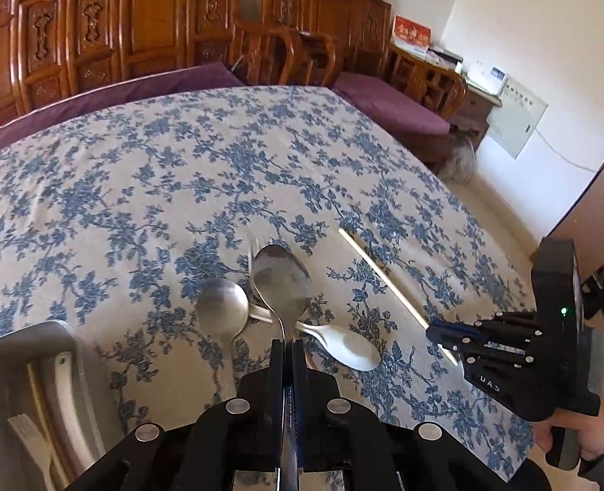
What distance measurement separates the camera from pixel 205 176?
0.351m

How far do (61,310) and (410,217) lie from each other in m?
0.425

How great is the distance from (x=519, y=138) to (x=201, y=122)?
5.551 ft

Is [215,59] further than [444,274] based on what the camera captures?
Yes

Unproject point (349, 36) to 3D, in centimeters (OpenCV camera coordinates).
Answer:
(24.7, -105.8, 117.9)

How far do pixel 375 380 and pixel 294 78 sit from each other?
0.755m

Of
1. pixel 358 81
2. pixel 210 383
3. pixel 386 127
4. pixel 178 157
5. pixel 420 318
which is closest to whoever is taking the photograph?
pixel 210 383

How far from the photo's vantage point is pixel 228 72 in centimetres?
93.4

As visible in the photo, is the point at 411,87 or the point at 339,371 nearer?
the point at 339,371

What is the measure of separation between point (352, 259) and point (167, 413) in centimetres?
23.1

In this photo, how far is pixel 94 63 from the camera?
29.46 inches

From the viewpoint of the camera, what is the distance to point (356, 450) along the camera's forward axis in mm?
56

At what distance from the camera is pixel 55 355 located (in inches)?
6.43

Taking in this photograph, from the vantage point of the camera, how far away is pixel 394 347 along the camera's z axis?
250mm

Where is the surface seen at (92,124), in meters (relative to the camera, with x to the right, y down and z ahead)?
(-0.384, -0.240, 0.408)

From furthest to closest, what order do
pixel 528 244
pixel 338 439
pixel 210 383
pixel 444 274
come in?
pixel 528 244 > pixel 444 274 > pixel 210 383 > pixel 338 439

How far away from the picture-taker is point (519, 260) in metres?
1.263

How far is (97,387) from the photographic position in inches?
5.65

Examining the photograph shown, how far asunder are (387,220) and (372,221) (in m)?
0.024

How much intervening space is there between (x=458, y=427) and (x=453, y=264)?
206 millimetres

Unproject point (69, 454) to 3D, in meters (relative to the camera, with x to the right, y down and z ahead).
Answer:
(-0.175, 0.152, 0.122)

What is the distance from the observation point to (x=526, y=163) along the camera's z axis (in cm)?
126.9
